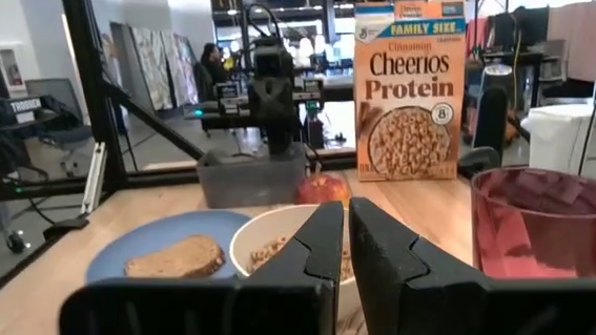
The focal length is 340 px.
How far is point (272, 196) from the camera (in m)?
0.611
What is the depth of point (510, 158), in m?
3.325
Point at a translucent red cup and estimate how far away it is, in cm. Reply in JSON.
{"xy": [543, 230], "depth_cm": 21.2}
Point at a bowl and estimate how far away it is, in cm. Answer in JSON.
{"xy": [278, 224], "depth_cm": 38.7}
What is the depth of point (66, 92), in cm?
379.4
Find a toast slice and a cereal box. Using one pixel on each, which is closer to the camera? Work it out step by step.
Toast slice: at (193, 257), depth ≈ 41.2 cm
Cereal box: at (410, 49), depth ≈ 63.0 cm
Comparison: 41.2 < 63.0
Closer: toast slice
